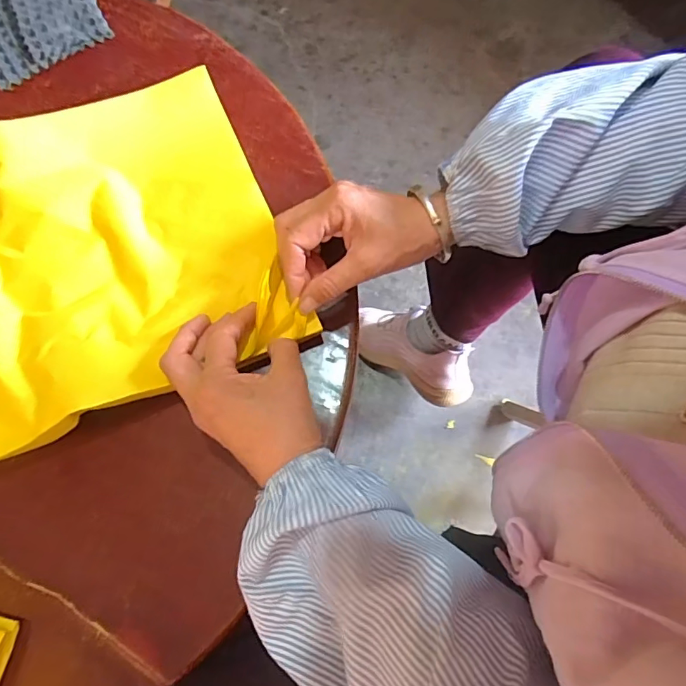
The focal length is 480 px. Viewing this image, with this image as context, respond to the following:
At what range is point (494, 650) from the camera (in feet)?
0.78

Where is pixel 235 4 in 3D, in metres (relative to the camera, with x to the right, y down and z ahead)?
(-0.265, -0.829, 1.211)

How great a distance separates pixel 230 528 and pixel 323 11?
123.6 centimetres

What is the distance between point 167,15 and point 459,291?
1.475 ft

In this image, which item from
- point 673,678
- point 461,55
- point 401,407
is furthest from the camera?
point 461,55

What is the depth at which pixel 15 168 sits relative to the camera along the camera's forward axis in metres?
0.40

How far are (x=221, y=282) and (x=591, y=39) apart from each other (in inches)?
47.76

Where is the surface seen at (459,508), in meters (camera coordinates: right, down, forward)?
(0.207, 0.296, 0.854)

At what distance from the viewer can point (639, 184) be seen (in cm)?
33.1

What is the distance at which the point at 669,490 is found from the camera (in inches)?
6.93

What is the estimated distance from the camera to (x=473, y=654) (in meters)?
0.23

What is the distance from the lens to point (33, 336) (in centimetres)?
37.7

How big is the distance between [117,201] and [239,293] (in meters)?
0.13

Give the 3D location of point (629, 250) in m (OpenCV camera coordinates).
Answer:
(0.155, -0.050, 0.267)

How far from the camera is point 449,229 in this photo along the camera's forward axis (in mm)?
361

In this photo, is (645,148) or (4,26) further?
(4,26)

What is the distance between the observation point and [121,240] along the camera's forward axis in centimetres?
40.6

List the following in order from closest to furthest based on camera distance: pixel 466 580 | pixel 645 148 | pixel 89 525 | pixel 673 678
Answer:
pixel 673 678 < pixel 466 580 < pixel 645 148 < pixel 89 525

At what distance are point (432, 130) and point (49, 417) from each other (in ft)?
3.23

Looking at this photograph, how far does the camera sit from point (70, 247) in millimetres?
405

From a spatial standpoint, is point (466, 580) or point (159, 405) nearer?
point (466, 580)

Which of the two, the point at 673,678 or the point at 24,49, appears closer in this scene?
the point at 673,678

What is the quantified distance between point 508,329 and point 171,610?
77.7cm
